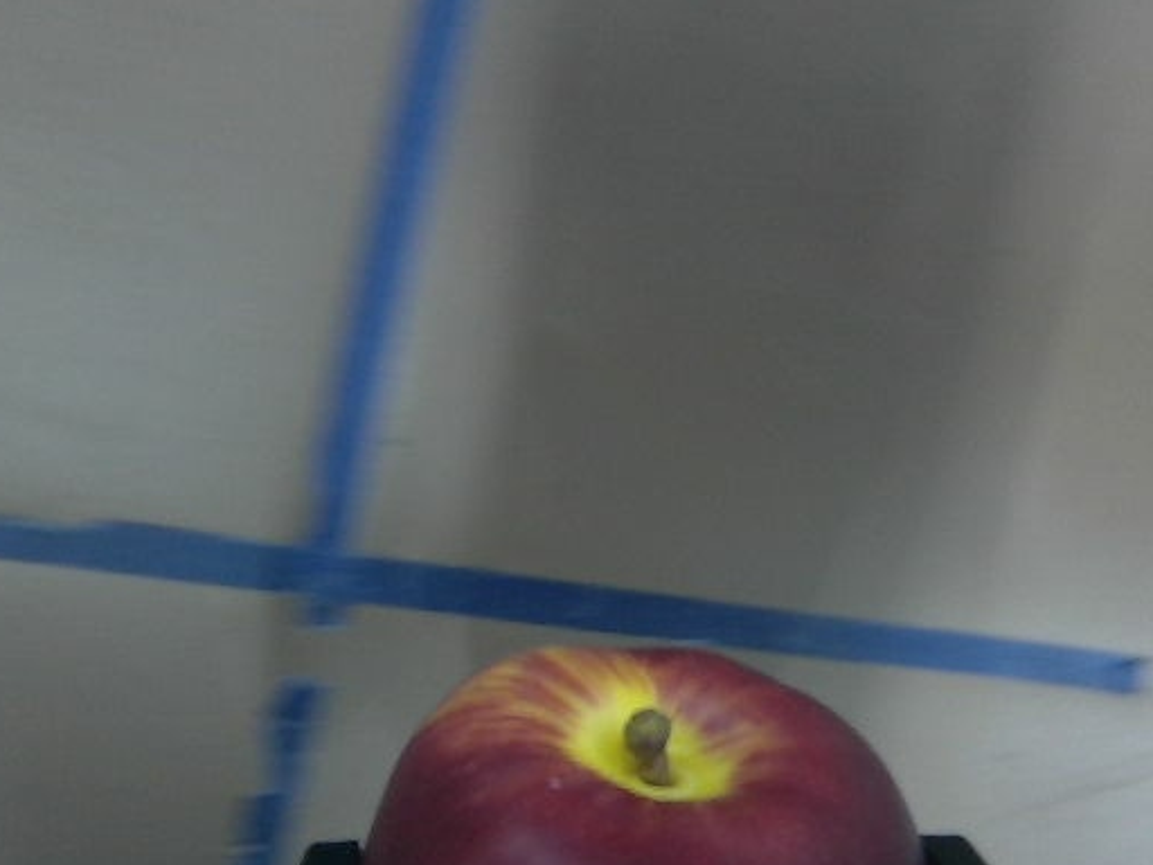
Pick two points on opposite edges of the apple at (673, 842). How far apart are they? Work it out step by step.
Real size ~ 7.6 cm
Edge pixels: (365, 842), (919, 842)
Size in pixels = 919 - 365 = 554 px
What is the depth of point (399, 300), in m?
0.194
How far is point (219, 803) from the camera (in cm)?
20.7
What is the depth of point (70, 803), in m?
0.199
